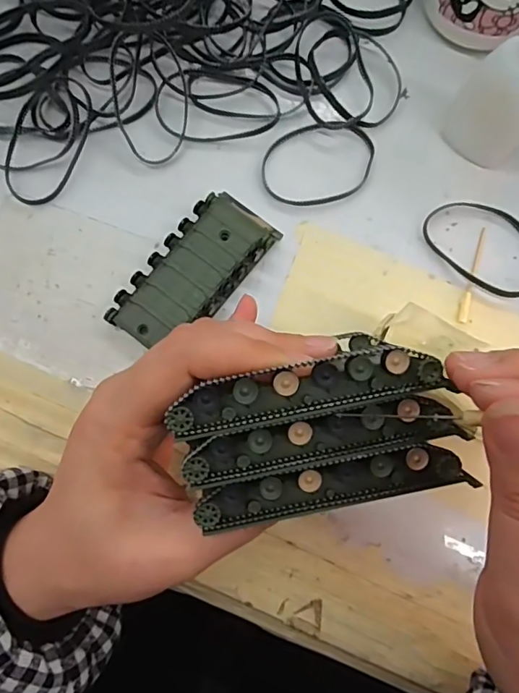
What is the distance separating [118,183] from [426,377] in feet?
0.684

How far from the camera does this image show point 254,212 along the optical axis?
0.284m

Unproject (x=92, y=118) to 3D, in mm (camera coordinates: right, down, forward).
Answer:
(-94, -129, 284)

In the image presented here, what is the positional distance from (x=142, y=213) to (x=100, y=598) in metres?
0.196

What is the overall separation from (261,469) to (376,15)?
29.6cm

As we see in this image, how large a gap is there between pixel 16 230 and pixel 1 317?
0.050 m

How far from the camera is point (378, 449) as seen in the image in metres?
0.169

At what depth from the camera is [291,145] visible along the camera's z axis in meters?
0.295

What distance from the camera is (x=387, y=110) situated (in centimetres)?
30.1

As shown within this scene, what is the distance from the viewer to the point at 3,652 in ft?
0.600

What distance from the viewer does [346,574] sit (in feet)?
0.803

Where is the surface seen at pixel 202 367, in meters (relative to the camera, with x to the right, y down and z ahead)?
(-0.018, 0.007, 0.158)

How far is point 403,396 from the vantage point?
167 millimetres

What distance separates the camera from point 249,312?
0.782 ft

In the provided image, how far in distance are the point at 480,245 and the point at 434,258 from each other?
29mm

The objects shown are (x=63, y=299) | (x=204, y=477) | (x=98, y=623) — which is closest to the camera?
(x=204, y=477)

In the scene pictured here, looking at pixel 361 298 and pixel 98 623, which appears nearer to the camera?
pixel 98 623

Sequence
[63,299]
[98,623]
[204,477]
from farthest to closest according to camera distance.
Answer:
1. [63,299]
2. [98,623]
3. [204,477]

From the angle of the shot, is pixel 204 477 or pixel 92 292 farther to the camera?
pixel 92 292

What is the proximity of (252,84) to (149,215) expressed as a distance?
10.0 centimetres

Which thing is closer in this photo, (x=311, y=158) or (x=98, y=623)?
(x=98, y=623)

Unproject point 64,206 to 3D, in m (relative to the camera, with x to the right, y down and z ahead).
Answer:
(-0.109, -0.079, 0.283)

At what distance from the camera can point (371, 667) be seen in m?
0.237
